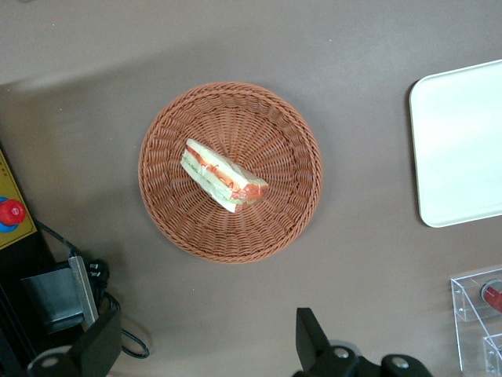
Looking at the picture, what's the actual width of the basket at [274, 227] in millimeters?
289 mm
Between the basket at [274, 227] and the sandwich at [222, 176], which is further from where the shot was taken?
the basket
